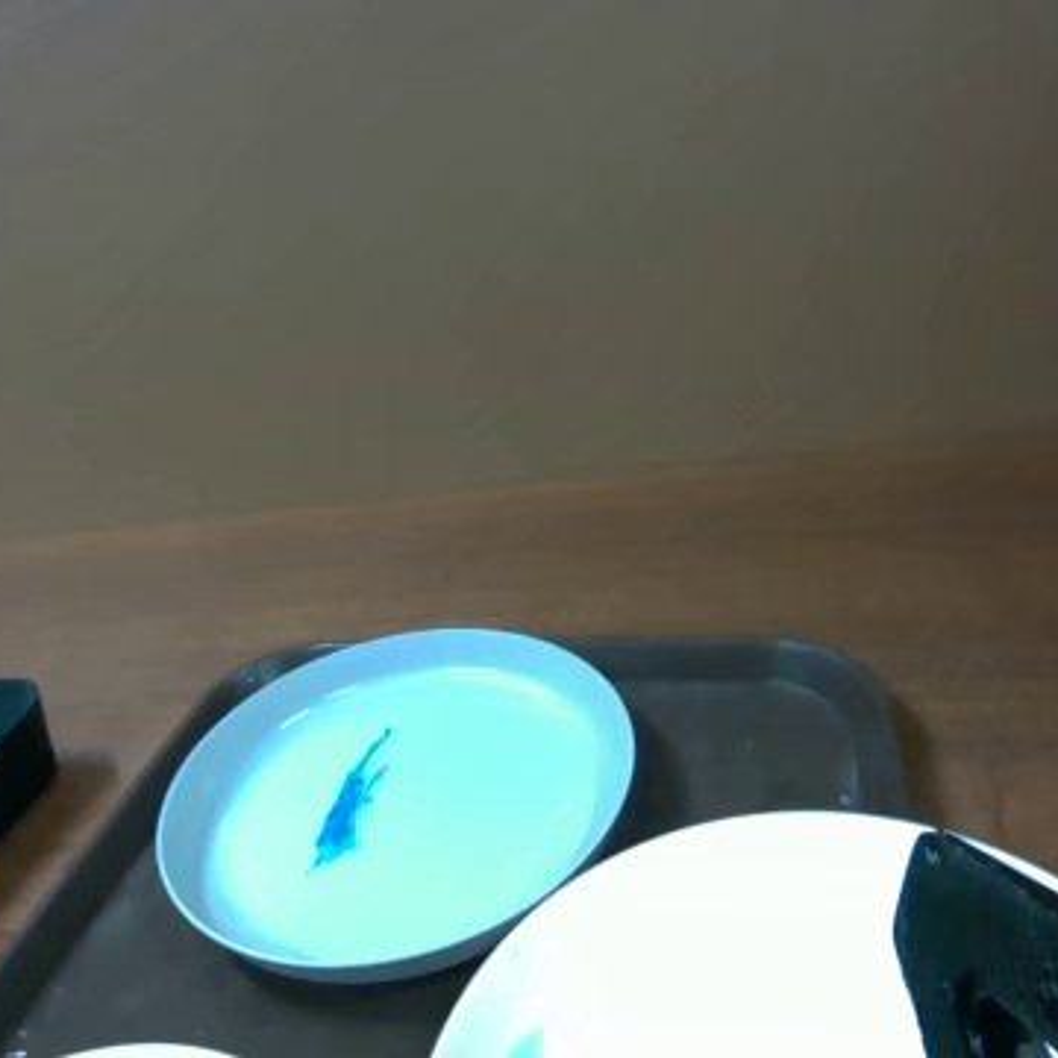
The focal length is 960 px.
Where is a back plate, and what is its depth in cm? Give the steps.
Position in the image: (392, 794)
Edge pixels: (221, 943), (569, 654)
Apparent size = √((569 − 221)² + (943 − 654)²) = 452 px
True size ≈ 17.9 cm
Distance = focal length × true size ÷ apparent size = 960 × 17.9 ÷ 452 = 38.0 cm
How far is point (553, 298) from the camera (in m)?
0.581
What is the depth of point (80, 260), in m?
0.634
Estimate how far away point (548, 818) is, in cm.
35.0
